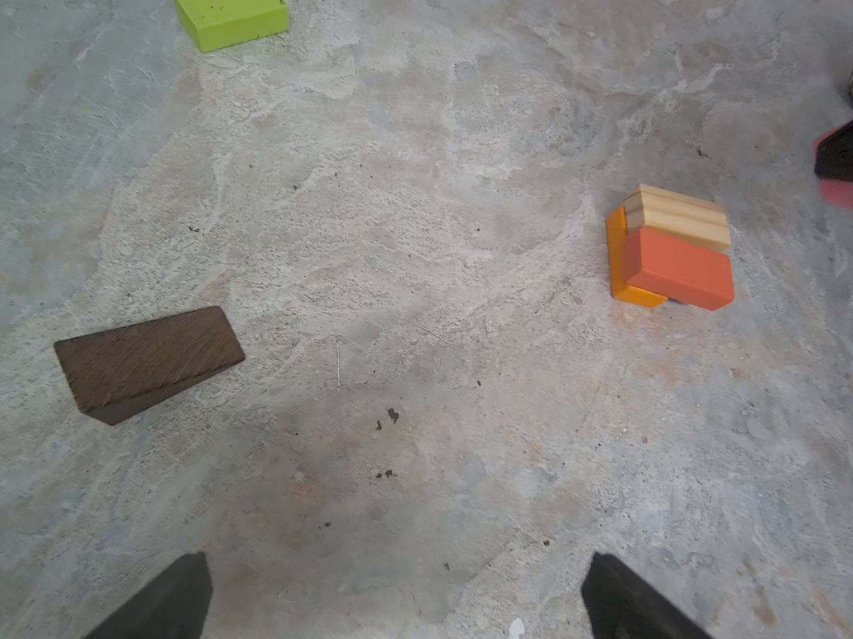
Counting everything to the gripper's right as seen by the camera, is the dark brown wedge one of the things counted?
no
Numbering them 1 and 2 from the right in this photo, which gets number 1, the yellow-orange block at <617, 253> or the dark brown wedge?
the yellow-orange block
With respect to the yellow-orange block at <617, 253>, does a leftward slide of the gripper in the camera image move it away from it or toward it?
away from it
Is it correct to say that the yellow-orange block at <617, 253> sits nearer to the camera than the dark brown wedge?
no
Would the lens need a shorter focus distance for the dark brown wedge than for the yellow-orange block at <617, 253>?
yes
